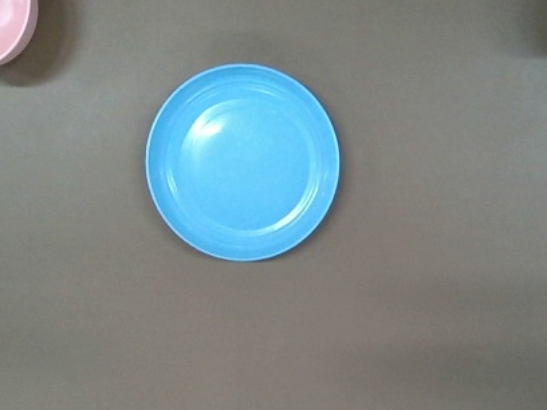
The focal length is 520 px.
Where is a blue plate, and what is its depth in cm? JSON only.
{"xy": [244, 160], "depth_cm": 54.7}
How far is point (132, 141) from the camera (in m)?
0.554
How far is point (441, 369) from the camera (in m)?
0.587
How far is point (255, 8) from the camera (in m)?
0.523
